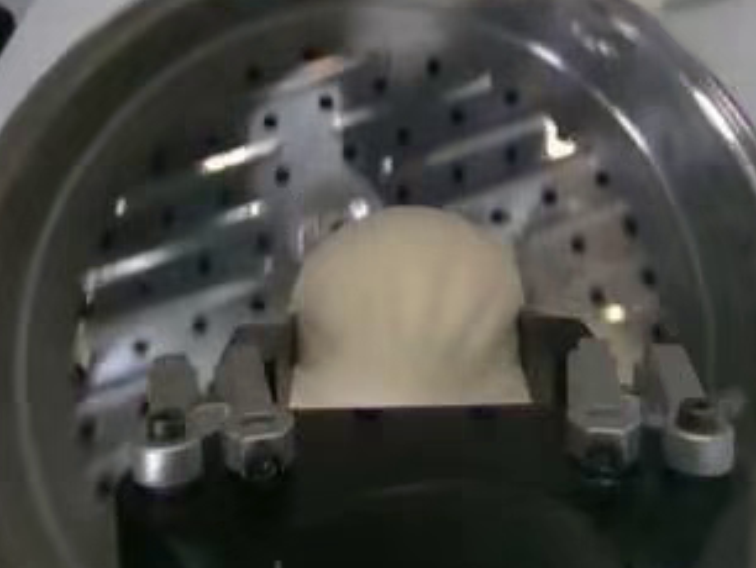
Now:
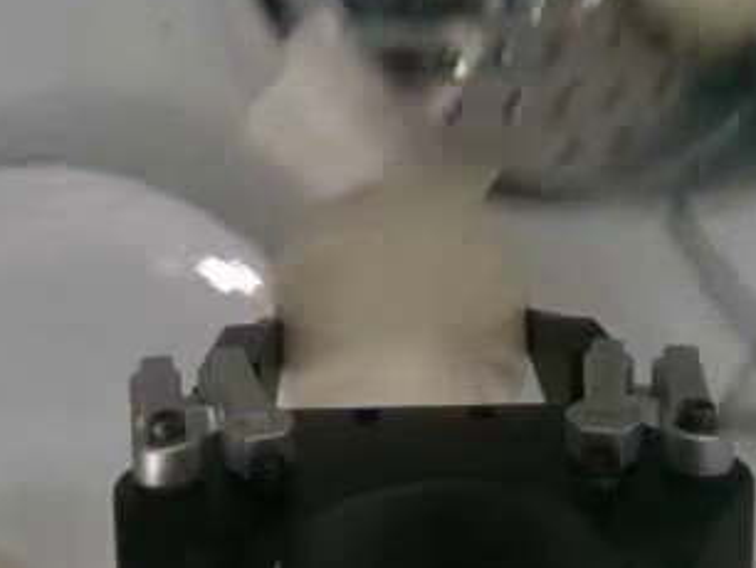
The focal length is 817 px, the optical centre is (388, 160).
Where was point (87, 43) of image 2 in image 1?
hidden
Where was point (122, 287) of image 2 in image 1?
out of view
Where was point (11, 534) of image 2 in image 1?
out of view
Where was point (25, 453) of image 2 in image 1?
out of view
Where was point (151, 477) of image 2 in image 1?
on the gripper
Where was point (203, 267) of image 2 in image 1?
out of view
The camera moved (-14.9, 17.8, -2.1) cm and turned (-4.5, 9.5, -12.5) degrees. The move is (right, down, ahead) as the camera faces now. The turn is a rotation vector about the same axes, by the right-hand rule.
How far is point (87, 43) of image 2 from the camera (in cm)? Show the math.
Same point in image 1: hidden, so can't triangulate
Depth by eye: about 43.9 cm
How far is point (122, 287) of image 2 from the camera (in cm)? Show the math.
Same point in image 1: out of view, so can't triangulate
Depth by eye: about 43.1 cm
